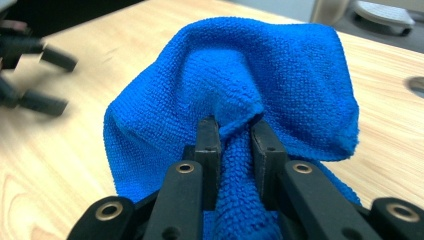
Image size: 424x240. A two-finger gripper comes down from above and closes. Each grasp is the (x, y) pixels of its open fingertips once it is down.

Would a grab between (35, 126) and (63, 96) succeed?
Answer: Yes

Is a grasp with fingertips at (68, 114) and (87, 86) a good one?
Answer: No

